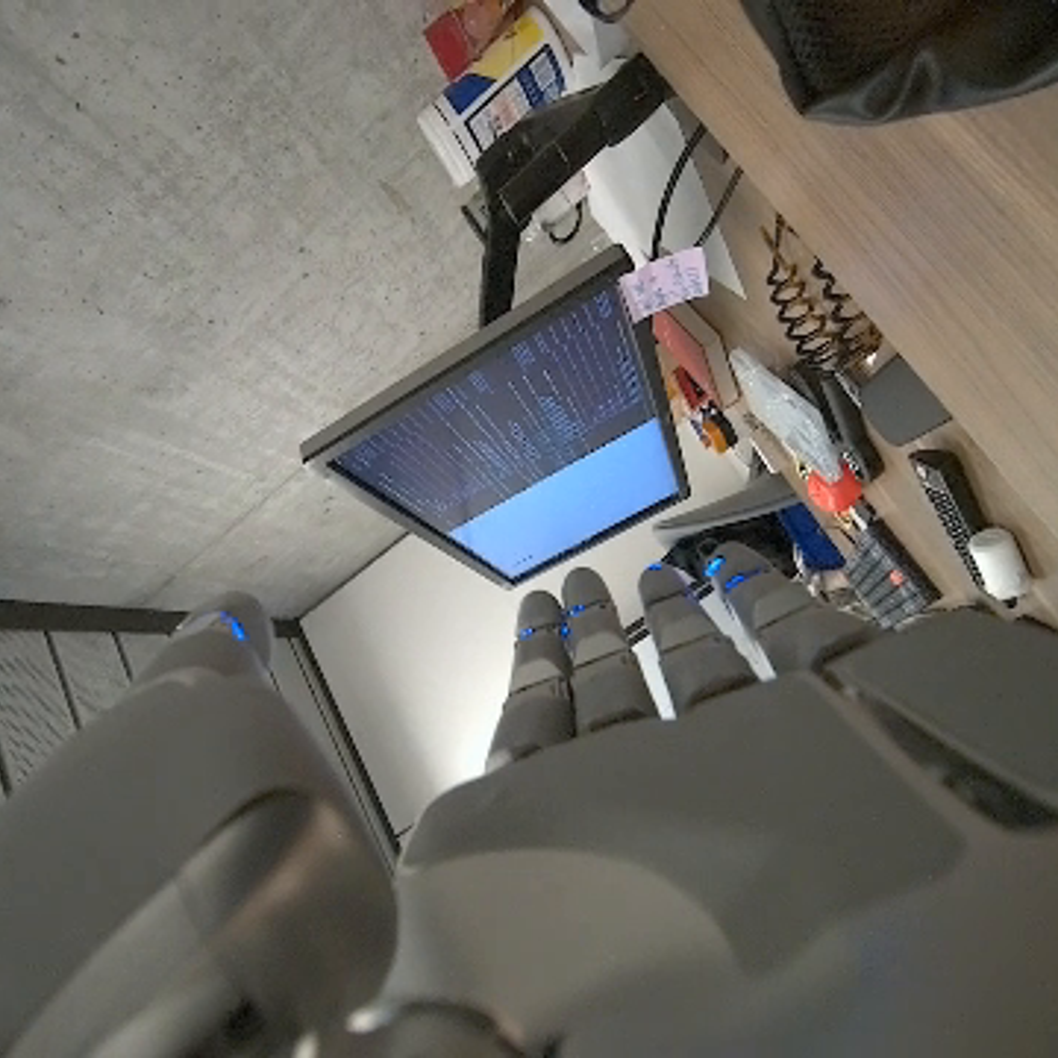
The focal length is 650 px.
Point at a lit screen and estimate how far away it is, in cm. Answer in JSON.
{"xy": [515, 451], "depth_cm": 81.3}
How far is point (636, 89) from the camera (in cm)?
58.9
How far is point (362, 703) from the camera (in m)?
2.537
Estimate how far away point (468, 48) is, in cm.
97.8
